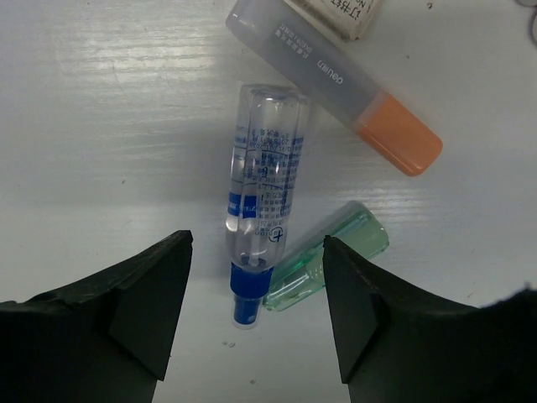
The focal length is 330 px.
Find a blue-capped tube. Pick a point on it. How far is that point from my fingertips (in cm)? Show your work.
Where the fingertips would meet: at (255, 241), depth ~ 14.9 cm
Blue-capped tube: at (264, 185), depth ~ 15.0 cm
Ahead = object depth - fingertip depth = 15.0 - 14.9 = 0.1 cm
Right of the fingertips ~ 0.4 cm
Down from the fingertips ~ -2.5 cm
Straight-line distance = sqrt(ahead**2 + right**2 + down**2) = sqrt(0.1**2 + 0.4**2 + (-2.5)**2) = 2.5 cm
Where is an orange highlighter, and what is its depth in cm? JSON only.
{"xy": [352, 92], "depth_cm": 14.9}
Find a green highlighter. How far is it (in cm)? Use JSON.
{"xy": [304, 274], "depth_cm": 19.2}
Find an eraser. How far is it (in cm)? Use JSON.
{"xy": [336, 13], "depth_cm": 13.6}
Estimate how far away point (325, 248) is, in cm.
13.9
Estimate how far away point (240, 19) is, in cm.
14.2
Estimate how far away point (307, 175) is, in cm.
17.8
